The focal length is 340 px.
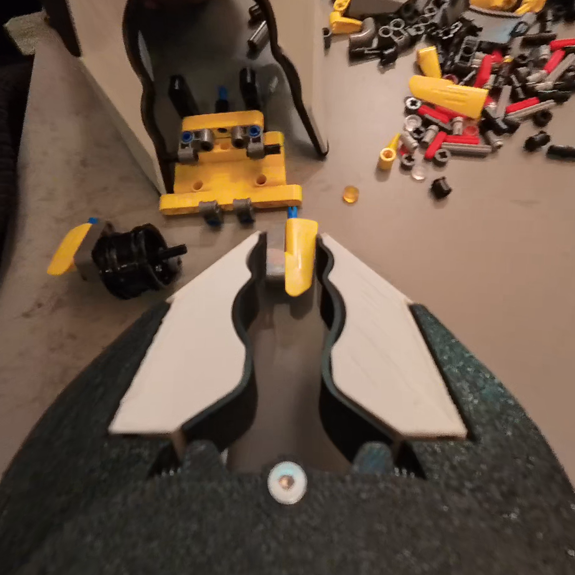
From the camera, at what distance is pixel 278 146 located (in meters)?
0.160

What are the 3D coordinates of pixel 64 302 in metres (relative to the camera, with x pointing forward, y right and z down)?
(0.168, -0.108, 0.007)

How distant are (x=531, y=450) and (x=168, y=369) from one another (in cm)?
7.3

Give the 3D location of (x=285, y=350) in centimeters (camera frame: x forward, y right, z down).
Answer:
(15.3, 0.0, 2.8)

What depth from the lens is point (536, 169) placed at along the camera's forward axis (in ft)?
0.524

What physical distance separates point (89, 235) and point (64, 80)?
0.120m

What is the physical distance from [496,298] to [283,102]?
149 mm

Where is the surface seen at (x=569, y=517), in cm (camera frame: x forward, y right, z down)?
(5.3, 4.3, 3.5)

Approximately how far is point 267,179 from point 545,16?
0.592 feet

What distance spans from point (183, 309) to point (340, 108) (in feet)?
0.481

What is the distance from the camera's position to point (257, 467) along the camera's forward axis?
0.143 m

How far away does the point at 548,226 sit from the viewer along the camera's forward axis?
0.502ft

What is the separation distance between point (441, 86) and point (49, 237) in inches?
8.55

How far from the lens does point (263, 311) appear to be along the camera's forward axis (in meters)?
0.158

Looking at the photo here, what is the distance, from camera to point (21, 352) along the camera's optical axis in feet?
0.538

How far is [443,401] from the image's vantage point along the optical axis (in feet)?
0.227

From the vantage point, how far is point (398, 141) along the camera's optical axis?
0.170 metres

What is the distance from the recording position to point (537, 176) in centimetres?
15.9
